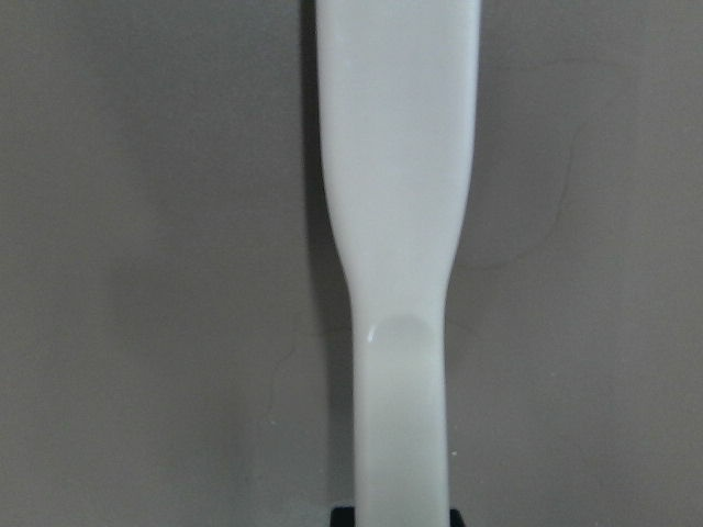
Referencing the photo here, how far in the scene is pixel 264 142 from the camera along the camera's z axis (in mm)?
174

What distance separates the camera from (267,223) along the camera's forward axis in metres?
0.179

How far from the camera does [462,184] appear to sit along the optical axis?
158mm

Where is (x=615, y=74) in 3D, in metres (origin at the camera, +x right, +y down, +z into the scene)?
(0.093, -0.066, 0.179)

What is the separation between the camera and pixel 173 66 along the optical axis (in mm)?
168

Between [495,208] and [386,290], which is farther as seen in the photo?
[495,208]

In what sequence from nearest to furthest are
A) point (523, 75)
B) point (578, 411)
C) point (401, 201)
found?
point (401, 201) → point (523, 75) → point (578, 411)

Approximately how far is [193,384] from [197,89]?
0.105m

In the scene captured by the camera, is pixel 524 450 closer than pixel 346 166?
No

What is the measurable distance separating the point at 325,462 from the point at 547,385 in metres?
0.091

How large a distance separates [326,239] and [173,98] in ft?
0.230

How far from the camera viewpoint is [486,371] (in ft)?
0.641

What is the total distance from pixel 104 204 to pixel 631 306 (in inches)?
7.74

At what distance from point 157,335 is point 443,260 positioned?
106 mm

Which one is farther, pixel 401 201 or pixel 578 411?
pixel 578 411

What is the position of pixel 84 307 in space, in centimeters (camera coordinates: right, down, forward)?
(-9.5, 1.6, 18.0)

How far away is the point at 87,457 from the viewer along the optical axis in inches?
7.46

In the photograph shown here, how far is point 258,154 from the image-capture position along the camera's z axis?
17.5 cm

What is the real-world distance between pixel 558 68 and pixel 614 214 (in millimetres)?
57

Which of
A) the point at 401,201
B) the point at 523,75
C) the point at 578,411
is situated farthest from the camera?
the point at 578,411

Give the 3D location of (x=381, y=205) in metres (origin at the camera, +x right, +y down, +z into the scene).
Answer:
(0.009, -0.017, 0.152)

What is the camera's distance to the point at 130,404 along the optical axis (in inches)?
7.37

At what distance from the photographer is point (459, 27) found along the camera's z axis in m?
0.152
